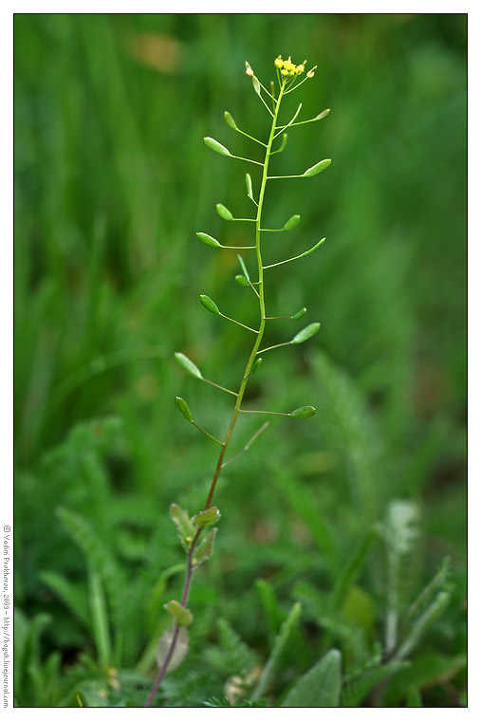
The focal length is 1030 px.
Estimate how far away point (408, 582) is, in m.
0.295
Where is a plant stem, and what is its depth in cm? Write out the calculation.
Pixel: (240, 389)
Opposite edges: (150, 702), (283, 81)
Apparent size = √((283 - 150)² + (702 - 81)²) = 635 px
Actual size ≈ 13.5 cm
Depth = focal length · actual size / apparent size = 1030 · 13.5 / 635 = 21.9 cm
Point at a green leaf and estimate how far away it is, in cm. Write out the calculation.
Pixel: (277, 650)
Opposite edges: (254, 700), (299, 603)
Apparent size = √((299 - 254)² + (700 - 603)²) = 107 px
Actual size ≈ 2.6 cm
Depth = focal length · actual size / apparent size = 1030 · 2.6 / 107 = 25.0 cm
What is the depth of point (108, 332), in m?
0.327
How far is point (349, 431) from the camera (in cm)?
32.5
